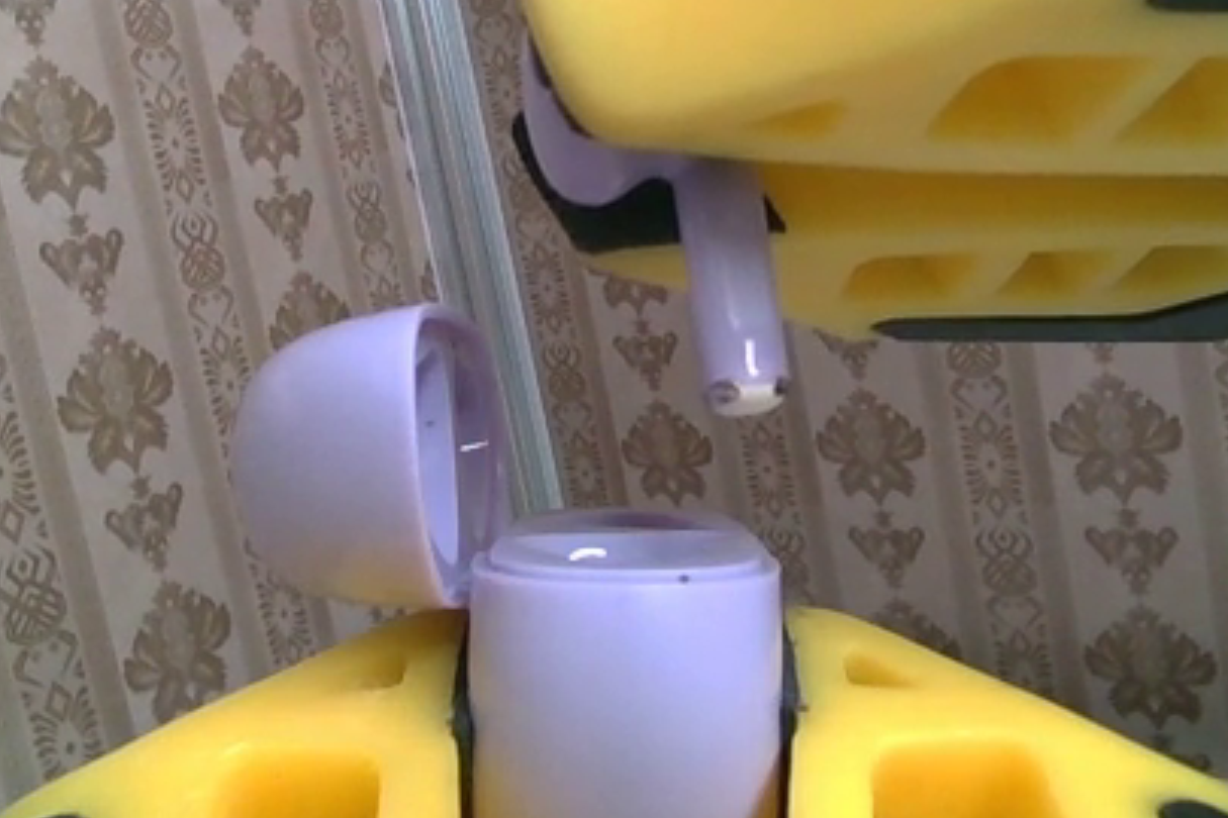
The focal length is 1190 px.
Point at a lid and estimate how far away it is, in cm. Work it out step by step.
Location: (368, 440)
Edges: (363, 319), (376, 604)
Span in pixels = √((376 − 363)² + (604 − 319)²) = 285 px
Physical span ≈ 1.9 cm
Depth = focal length × physical span / span in pixels = 1190 × 1.9 / 285 = 7.9 cm
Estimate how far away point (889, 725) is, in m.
0.070
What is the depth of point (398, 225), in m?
0.792
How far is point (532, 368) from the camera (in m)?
0.832
